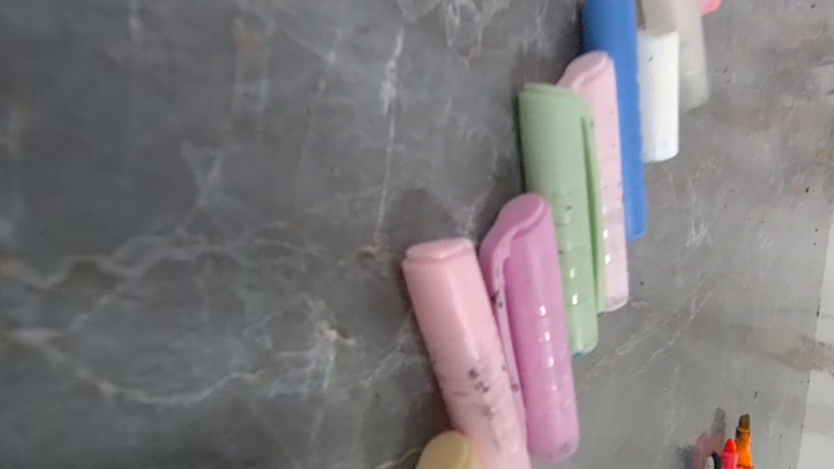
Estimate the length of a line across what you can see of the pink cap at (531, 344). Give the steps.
Real span ≈ 5.6 cm
Endpoints: (511, 200), (548, 461)
Span in pixels = sqrt((548 - 511)^2 + (461 - 200)^2) = 264 px
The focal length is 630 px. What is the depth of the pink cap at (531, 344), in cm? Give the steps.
Distance = focal length * real span / span in pixels = 630 * 5.6 / 264 = 13.4 cm
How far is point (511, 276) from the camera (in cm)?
12.5
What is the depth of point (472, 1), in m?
0.11
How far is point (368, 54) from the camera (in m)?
0.10
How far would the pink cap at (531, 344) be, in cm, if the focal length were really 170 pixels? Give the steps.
Distance = focal length * real span / span in pixels = 170 * 5.6 / 264 = 3.6 cm
